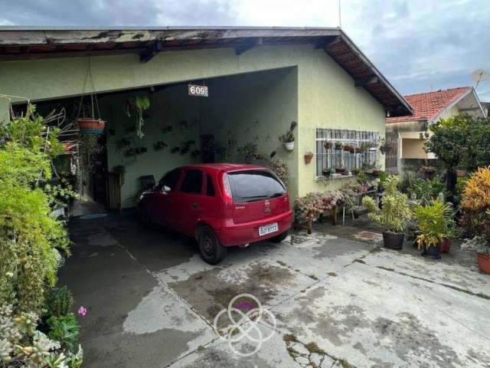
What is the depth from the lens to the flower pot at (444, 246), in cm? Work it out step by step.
Edges: (445, 237), (445, 253)
Physical span parallel to the image plane ≈ 30.2 cm
Apparent span = 253 − 237 = 16 px
Focal length ≈ 280 px
Depth = focal length × physical span / apparent span = 280 × 30.2 / 16 = 528.5 cm
